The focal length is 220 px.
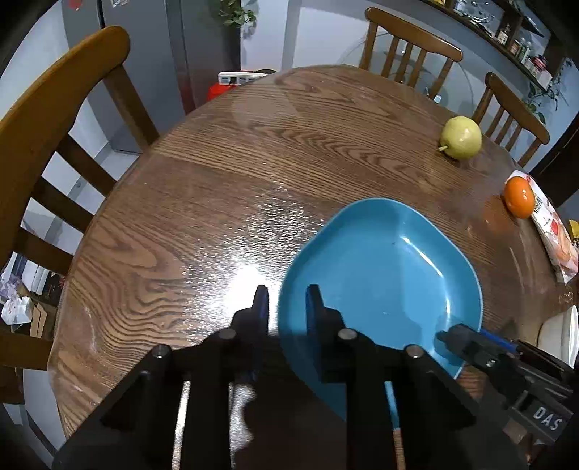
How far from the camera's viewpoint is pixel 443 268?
5.71 inches

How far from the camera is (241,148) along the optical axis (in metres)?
0.20

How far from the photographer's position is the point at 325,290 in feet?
0.47

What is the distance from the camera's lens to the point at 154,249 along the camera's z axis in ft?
0.48

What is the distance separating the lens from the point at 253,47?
0.79 metres

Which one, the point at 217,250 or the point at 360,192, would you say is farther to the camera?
the point at 360,192

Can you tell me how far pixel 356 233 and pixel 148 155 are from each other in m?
0.22

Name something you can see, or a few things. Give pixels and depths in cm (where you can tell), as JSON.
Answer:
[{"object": "round wooden desk", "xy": [224, 174], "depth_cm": 18.1}, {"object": "yellow pear", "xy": [461, 137], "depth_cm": 19.4}, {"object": "blue rounded-square plastic plate", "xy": [391, 275], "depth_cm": 15.0}, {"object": "orange mandarin", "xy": [520, 196]}]

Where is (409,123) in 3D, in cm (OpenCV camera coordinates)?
(17.0, -16.0, 25.3)

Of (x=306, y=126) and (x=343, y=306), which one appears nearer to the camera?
(x=343, y=306)

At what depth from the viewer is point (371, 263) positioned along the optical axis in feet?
0.50

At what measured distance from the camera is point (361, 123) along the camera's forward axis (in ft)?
0.77

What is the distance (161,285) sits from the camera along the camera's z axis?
5.33 inches

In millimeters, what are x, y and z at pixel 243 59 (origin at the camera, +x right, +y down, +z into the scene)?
(-246, -926, 871)

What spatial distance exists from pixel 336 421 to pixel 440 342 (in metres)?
0.09

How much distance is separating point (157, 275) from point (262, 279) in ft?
0.26

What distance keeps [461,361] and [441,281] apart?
6.7 cm

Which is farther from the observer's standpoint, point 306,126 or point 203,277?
point 306,126
